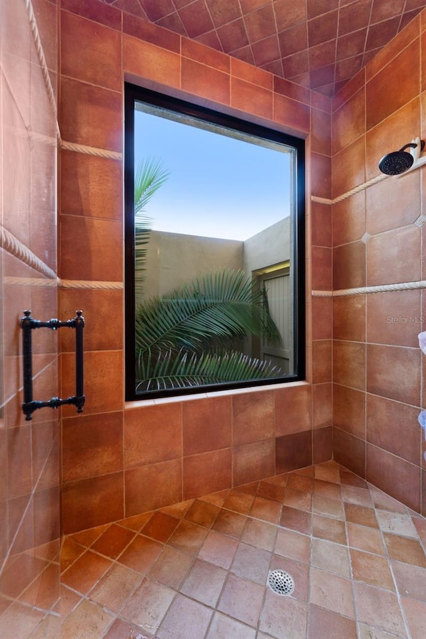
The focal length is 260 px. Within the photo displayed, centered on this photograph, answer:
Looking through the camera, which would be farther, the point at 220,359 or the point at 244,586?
the point at 220,359

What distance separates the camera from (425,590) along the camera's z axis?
940 mm

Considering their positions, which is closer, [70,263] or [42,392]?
[42,392]

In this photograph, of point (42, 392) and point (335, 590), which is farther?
point (335, 590)

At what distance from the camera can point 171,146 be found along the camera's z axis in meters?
1.52

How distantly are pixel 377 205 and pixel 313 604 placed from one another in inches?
74.0

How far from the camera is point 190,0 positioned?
1234 millimetres

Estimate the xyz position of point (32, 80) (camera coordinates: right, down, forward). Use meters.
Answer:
(-0.48, -0.64, 0.69)

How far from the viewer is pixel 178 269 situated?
5.00 feet

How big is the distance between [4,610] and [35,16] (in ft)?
4.58

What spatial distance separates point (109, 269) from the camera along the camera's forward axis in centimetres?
128

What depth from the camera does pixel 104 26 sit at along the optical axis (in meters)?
1.24

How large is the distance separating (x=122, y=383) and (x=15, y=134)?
104 centimetres

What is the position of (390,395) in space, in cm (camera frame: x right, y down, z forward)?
(100, 43, 146)

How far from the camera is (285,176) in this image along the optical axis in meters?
1.81

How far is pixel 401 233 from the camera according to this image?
54.8 inches

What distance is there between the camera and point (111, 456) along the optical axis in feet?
4.21

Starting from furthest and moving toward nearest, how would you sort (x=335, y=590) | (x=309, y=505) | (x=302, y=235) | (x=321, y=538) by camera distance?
(x=302, y=235) > (x=309, y=505) > (x=321, y=538) > (x=335, y=590)

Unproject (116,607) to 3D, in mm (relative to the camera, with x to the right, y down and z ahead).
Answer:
(-332, 994, 888)

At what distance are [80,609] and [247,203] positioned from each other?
6.75 feet

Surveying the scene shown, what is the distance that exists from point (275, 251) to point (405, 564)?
5.49 ft

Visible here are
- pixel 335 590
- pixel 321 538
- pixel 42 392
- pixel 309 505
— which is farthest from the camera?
pixel 309 505

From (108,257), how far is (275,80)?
1.54 m
